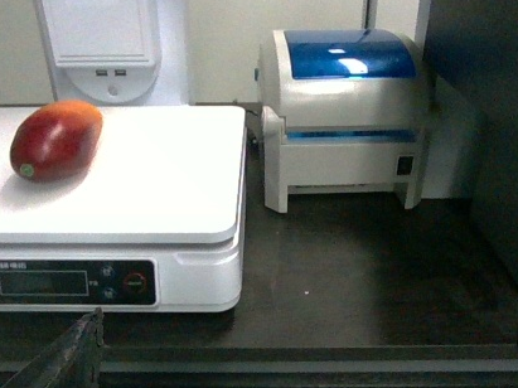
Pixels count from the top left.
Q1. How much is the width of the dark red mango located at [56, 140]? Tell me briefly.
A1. 64 mm

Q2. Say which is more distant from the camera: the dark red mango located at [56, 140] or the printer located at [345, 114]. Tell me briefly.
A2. The printer sits farther back.

